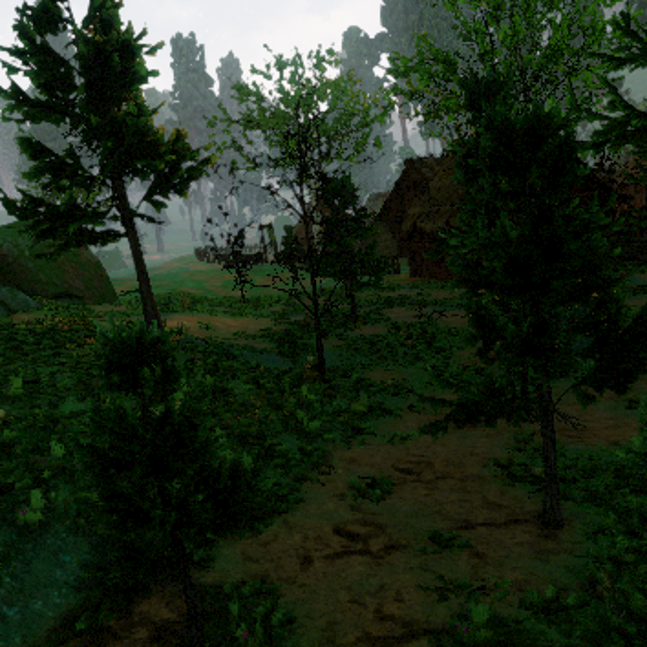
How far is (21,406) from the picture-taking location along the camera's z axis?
38.6ft

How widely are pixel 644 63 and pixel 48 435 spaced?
59.5 feet

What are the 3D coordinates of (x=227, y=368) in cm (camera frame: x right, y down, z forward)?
(-268, 133, 1643)

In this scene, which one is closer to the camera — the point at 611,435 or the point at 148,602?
the point at 148,602

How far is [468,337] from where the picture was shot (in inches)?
375

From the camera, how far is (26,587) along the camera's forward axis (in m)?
7.10

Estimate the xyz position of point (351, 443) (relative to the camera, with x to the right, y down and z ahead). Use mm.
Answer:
(649, 2729, 12944)

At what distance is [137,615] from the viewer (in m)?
6.92

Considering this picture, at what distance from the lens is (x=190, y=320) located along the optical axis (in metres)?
26.5

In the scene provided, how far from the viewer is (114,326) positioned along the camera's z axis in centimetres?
558

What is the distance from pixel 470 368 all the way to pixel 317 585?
454 inches

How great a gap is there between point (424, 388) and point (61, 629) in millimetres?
11943

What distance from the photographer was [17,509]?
7.71 m

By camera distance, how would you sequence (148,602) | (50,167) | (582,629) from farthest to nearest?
1. (50,167)
2. (148,602)
3. (582,629)

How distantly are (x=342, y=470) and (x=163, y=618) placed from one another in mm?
5244

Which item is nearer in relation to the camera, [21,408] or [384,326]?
[21,408]

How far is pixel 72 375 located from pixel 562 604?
11.6 meters

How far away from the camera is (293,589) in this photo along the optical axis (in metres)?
7.32

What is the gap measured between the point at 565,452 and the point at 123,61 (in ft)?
49.4

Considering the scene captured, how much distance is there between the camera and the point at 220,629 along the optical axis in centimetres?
635

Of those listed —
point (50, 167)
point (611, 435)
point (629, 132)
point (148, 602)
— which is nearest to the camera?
point (148, 602)

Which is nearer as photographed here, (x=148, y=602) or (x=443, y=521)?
(x=148, y=602)

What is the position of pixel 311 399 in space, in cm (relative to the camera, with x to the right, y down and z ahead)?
(-28, 194, 1445)
